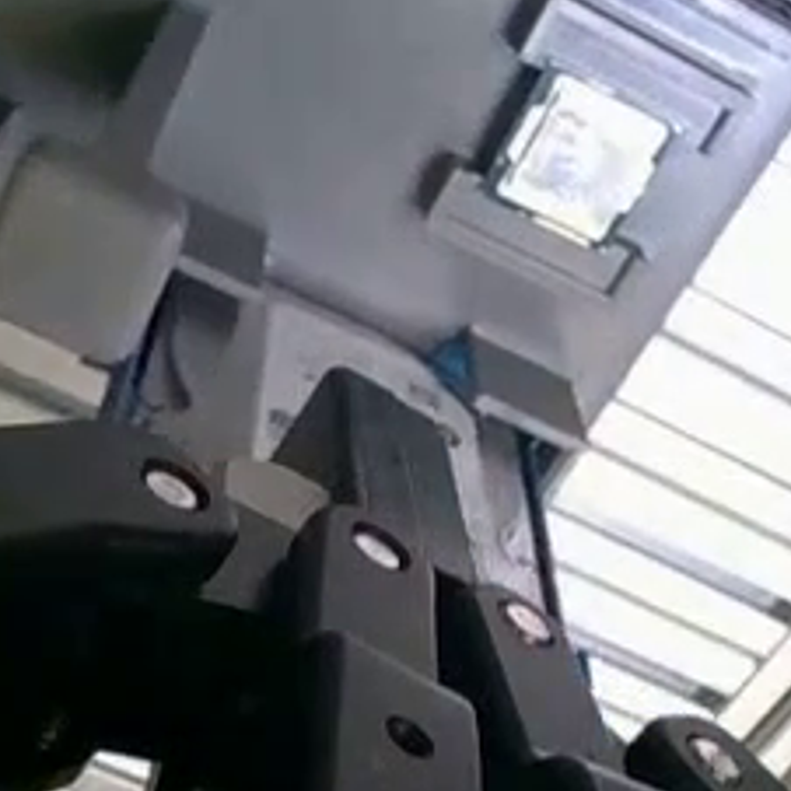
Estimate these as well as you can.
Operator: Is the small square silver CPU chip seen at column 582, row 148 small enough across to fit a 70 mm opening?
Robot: yes
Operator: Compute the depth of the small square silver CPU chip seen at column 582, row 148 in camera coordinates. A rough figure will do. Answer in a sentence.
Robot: The distance between the lens and the small square silver CPU chip seen at column 582, row 148 is 34 cm.
